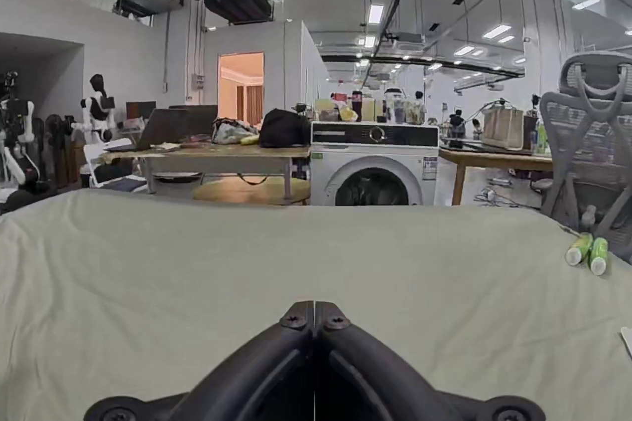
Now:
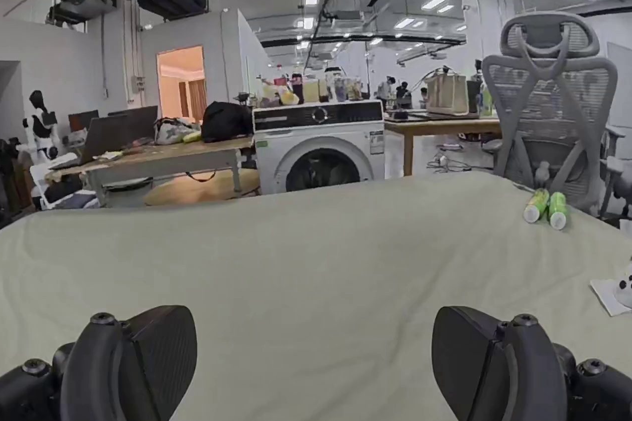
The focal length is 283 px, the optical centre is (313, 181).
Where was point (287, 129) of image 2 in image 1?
[344, 144]
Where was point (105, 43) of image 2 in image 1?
[169, 38]
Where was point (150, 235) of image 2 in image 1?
[199, 227]
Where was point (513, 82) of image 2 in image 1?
[569, 121]
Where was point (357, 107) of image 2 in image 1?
[414, 131]
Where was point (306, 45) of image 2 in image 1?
[365, 63]
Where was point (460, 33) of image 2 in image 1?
[519, 66]
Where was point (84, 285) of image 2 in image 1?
[128, 264]
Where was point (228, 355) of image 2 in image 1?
hidden
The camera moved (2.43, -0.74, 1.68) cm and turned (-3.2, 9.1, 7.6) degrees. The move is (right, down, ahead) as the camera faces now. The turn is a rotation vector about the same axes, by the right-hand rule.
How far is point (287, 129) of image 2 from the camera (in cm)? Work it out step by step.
Match in image 1: (344, 144)
Lens distortion: small
Without the rotation = (344, 144) rotated by (3.2, -9.1, -7.6) degrees = (293, 127)
Parallax in x = 293 − 287 = 6 px, too small to triangulate
Depth by eye ≈ 120.7 cm
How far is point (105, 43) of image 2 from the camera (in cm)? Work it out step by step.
Match in image 1: (169, 38)
Lens distortion: too large to triangulate
Depth by eye ≈ 435.5 cm
